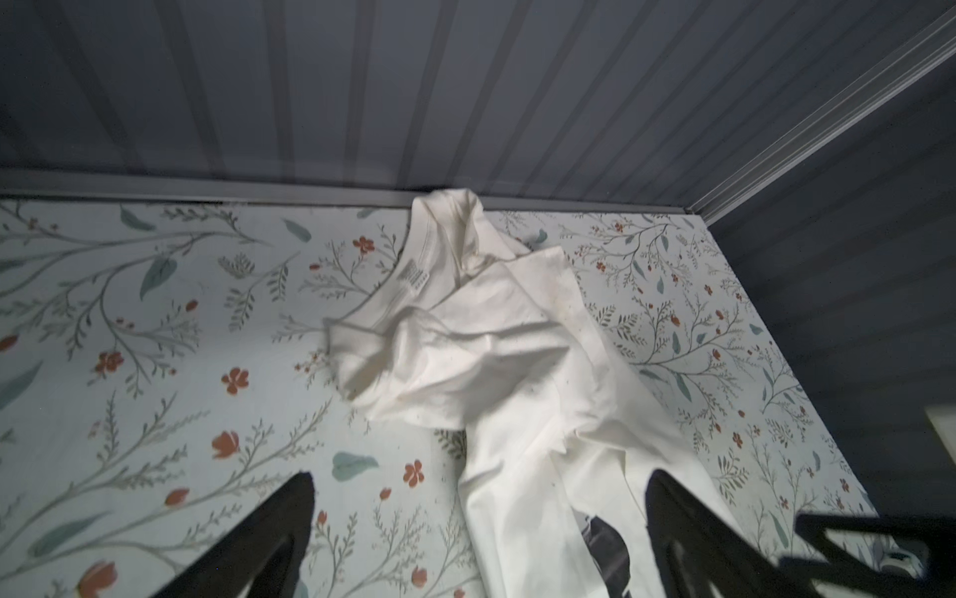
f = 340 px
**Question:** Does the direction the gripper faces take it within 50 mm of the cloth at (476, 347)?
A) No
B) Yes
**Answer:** A)

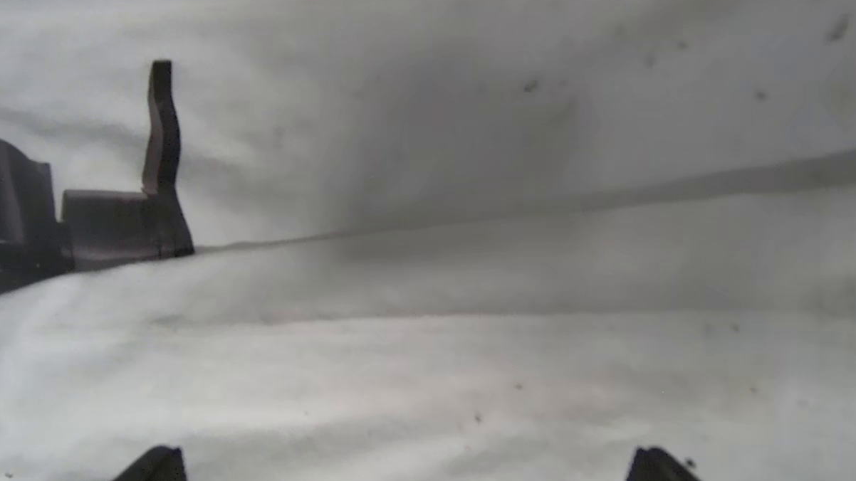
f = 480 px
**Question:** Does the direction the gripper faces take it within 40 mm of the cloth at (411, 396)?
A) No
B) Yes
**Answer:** B)

